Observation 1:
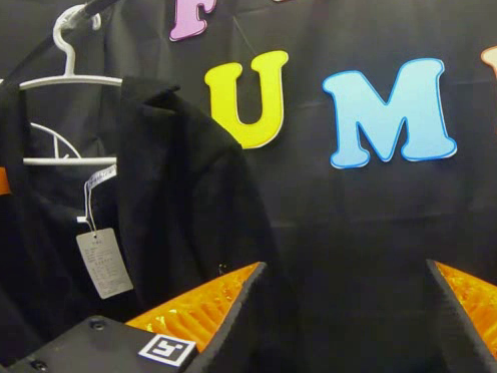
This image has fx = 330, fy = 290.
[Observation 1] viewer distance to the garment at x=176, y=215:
32.6 centimetres
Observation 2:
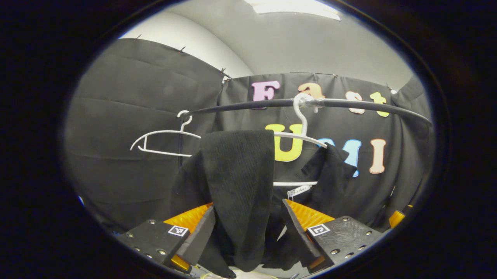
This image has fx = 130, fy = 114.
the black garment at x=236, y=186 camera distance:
13.4 centimetres
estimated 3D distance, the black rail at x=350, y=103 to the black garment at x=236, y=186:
26.4 centimetres
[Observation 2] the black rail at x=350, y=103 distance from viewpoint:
17.4 centimetres
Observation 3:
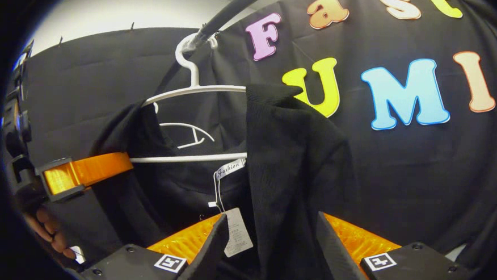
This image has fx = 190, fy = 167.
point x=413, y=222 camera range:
46.7 centimetres
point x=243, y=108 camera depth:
103.3 centimetres
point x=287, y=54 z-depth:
83.9 centimetres
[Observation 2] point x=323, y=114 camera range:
80.6 centimetres
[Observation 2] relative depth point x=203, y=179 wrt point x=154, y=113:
-52.9 centimetres
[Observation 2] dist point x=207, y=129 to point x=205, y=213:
111.1 centimetres
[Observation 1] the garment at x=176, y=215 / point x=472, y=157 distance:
71.1 centimetres
